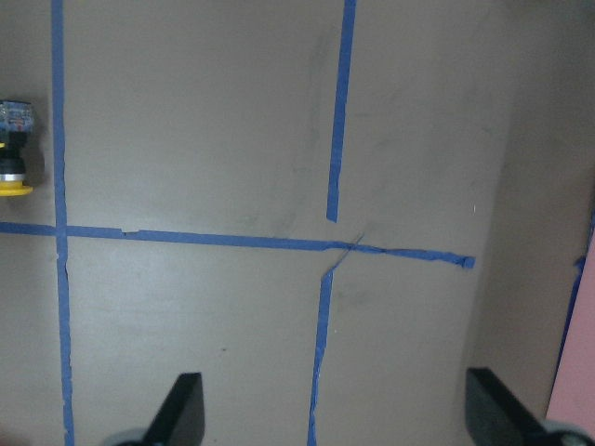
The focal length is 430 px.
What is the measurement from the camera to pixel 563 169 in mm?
383

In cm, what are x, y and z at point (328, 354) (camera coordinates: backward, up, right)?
(-41.6, -12.5, 2.9)

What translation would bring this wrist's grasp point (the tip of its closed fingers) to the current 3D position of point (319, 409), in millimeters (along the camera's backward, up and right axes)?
(-267, -126, 8)

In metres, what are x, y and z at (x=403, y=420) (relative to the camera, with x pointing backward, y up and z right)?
(-0.431, -0.196, 0.105)

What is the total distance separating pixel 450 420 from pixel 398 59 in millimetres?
350

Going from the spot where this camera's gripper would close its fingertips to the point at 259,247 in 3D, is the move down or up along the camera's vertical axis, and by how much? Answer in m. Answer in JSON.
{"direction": "up", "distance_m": 0.037}

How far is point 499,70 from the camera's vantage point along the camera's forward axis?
366 mm

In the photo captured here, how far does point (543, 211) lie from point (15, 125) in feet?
1.51

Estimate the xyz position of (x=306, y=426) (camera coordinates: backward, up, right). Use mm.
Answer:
(-431, -202, 8)

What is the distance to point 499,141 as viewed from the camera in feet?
1.24

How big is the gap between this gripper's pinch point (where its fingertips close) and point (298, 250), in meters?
0.24

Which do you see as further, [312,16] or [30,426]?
[30,426]

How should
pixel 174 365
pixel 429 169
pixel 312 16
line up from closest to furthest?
pixel 312 16 < pixel 429 169 < pixel 174 365

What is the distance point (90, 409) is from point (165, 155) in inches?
10.40

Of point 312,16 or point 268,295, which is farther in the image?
point 268,295

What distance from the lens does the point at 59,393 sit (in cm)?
42.2

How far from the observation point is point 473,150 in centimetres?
37.9

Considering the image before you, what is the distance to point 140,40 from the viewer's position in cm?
36.0

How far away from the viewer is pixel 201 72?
36.5 centimetres

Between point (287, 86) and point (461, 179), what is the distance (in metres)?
0.17

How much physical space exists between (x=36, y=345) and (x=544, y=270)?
19.15 inches

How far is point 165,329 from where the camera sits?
41.0 centimetres

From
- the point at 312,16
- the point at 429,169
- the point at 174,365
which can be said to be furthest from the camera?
the point at 174,365

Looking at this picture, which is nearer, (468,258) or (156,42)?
(156,42)

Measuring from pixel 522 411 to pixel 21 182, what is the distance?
1.303ft

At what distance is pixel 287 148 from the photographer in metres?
0.38

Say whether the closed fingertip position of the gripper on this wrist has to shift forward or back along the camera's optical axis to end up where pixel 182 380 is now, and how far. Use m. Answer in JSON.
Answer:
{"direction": "back", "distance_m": 0.021}
